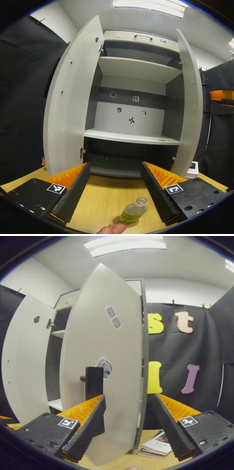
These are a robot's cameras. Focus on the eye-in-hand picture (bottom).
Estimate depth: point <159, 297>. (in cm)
About 95.6 centimeters.
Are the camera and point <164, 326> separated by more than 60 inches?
no
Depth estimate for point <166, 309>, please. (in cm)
It's about 86.7 centimeters away.
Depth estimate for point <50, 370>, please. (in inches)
I'd say 19.3 inches.
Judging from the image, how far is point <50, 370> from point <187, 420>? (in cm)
Approximately 61.7 centimeters.
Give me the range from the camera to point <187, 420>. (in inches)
About 2.2 inches.
